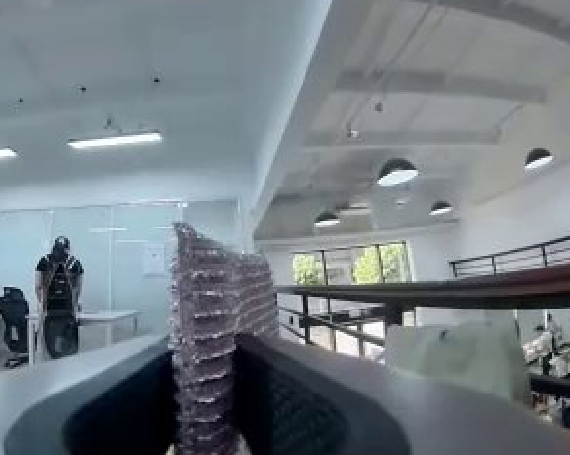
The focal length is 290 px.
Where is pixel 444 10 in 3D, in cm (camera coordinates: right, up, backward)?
(183.7, 221.5, -261.8)

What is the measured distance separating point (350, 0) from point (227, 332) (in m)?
1.390

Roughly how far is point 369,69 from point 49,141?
189.60 inches

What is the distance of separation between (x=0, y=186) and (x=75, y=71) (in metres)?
2.407

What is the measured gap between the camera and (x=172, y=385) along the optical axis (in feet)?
0.285

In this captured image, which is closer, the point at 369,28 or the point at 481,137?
the point at 369,28

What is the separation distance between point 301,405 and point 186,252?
57 mm

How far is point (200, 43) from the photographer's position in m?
2.705

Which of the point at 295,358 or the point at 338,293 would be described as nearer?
the point at 295,358

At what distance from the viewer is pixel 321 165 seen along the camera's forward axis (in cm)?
549.3

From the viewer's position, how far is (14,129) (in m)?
3.138

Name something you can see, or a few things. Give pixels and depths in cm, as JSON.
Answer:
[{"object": "scrubber", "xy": [205, 375], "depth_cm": 8.9}]

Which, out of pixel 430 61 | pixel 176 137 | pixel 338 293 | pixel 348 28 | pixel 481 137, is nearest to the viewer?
pixel 348 28

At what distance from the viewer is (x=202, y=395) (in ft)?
0.289

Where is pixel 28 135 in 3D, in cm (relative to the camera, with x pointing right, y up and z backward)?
(-395.0, 137.9, -332.3)

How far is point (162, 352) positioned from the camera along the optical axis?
3.25 inches

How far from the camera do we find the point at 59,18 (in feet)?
6.260

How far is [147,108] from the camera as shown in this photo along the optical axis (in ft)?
11.443
